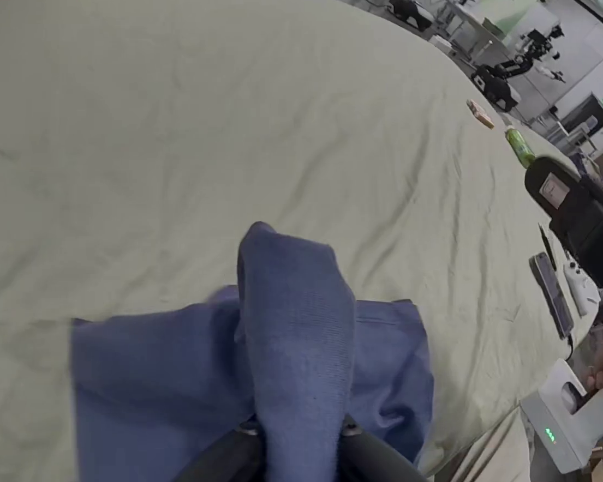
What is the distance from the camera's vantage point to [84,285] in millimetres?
191

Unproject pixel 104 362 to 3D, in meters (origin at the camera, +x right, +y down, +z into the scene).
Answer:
(-0.130, 0.076, 0.166)

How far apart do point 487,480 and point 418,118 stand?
60.2cm

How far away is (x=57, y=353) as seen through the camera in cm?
16.2

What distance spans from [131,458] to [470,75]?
5069 mm

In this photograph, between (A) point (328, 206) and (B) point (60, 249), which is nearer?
(B) point (60, 249)

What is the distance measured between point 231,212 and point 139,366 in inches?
6.01

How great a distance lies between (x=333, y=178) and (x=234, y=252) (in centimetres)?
15.2

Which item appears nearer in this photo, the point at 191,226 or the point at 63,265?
the point at 63,265

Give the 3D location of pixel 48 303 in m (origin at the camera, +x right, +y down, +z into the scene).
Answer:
(-0.185, 0.040, 0.173)

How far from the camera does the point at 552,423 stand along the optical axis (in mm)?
143

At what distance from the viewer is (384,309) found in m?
0.235

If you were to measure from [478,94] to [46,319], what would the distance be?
50.22 inches

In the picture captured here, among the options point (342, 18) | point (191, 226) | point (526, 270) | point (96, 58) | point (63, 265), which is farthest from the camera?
point (342, 18)

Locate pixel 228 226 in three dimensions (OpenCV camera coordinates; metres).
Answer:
(-0.063, -0.013, 0.264)

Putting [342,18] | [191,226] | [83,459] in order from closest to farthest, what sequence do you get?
1. [83,459]
2. [191,226]
3. [342,18]

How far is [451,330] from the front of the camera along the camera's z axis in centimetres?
30.8

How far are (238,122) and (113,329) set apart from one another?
251 millimetres

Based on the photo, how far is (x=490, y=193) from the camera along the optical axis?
19.97 inches

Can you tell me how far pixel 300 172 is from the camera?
0.331 m

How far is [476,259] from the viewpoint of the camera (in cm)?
38.7

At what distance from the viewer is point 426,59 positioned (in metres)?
0.836

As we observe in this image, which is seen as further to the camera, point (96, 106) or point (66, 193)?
point (96, 106)
